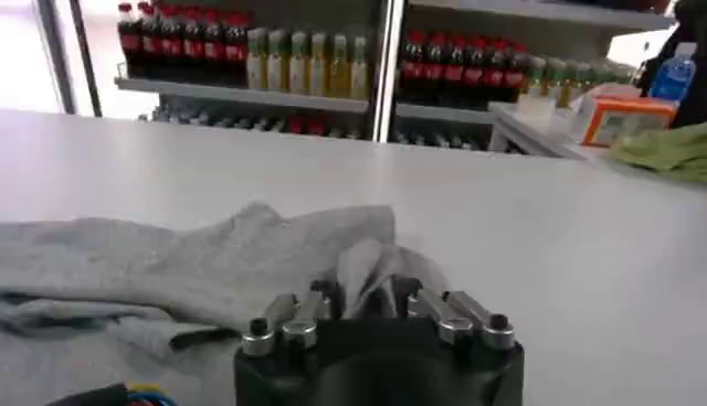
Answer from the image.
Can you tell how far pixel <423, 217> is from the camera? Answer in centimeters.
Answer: I'd say 37.0 cm.
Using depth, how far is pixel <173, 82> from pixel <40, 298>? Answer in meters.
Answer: Best guess: 1.210 m.
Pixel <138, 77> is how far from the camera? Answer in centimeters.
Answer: About 126.7 cm.
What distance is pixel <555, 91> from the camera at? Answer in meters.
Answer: Estimated at 1.277 m.
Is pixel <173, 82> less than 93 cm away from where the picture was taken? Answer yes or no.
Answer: No
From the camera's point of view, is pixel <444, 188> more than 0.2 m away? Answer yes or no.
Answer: Yes
